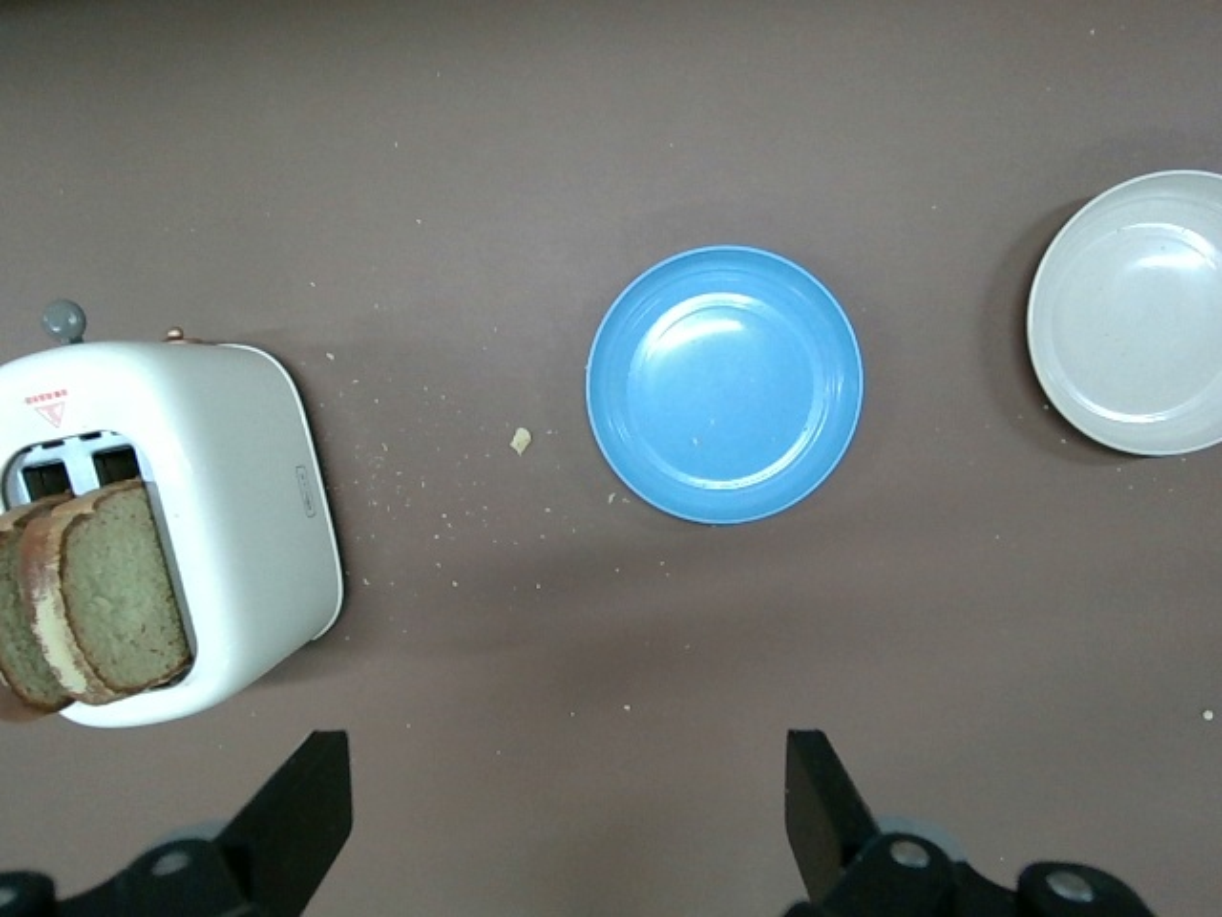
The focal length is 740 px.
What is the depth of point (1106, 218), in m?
0.519
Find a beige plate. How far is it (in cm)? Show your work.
Position in the image: (1138, 314)
Opposite edges: (1123, 182), (1123, 451)
Apparent span = 451 − 182 = 269 px
Physical span ≈ 19.0 cm
Distance from the camera = focal length × physical span / apparent span = 740 × 19.0 / 269 = 52.3 cm
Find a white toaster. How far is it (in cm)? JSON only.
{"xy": [231, 497], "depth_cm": 43.7}
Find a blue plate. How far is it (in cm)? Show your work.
Position in the image: (726, 383)
Opposite edges: (725, 247), (725, 524)
Apparent span = 524 − 247 = 277 px
Physical span ≈ 20.0 cm
Distance from the camera = focal length × physical span / apparent span = 740 × 20.0 / 277 = 53.4 cm
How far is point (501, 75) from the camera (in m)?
0.533
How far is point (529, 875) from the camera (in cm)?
60.3
